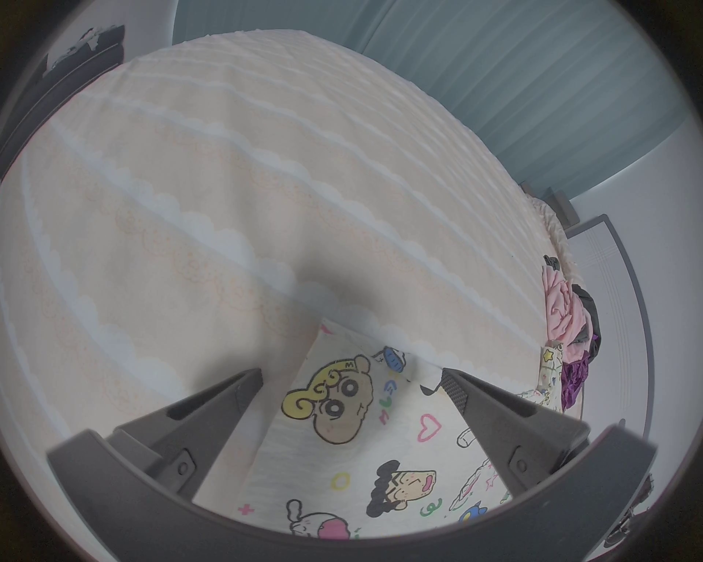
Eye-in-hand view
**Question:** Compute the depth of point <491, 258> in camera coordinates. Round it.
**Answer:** 23 centimeters, roughly.

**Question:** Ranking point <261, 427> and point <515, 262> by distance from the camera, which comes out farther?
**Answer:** point <515, 262>

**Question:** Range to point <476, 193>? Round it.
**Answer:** It's about 29 centimeters away.

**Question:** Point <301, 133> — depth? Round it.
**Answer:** Depth: 15 centimeters.

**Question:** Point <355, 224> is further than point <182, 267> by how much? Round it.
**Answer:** Looks like 6 centimeters.

